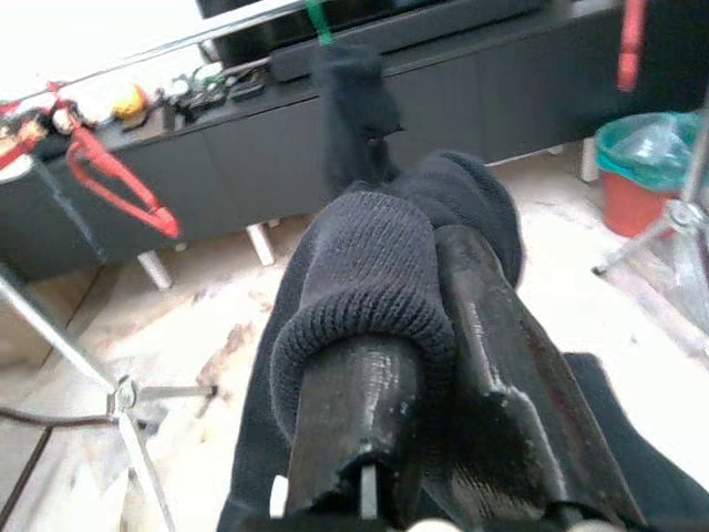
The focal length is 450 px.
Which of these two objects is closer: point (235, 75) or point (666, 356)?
point (666, 356)

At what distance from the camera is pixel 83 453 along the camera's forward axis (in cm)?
98.0

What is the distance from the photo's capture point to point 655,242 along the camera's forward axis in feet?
3.413

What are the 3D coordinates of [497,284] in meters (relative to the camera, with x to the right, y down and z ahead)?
(0.022, 0.004, 0.068)

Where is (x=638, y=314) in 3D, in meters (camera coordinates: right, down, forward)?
(0.608, 0.114, 0.957)

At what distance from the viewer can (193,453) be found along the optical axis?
933 millimetres

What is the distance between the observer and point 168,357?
1152 millimetres

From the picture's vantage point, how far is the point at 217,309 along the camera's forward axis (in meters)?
1.253

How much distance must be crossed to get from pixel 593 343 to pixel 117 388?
3.011ft

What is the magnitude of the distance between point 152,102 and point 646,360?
1350mm

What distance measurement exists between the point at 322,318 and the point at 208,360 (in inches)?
44.87

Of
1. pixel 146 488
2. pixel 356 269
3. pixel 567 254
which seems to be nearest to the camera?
pixel 356 269

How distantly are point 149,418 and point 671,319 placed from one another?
1.160 m

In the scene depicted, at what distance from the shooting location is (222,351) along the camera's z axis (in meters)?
1.128

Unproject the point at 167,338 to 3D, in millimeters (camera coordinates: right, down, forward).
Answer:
(-507, 210, 1208)

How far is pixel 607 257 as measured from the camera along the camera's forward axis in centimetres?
109.4

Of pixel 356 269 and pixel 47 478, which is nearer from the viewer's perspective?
pixel 356 269

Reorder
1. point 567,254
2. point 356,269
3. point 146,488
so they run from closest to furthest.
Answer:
point 356,269 < point 146,488 < point 567,254

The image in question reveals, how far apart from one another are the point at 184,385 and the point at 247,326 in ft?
0.679

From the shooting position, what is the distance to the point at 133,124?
1176 mm

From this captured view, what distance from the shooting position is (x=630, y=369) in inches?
34.18

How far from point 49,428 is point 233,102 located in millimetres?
842
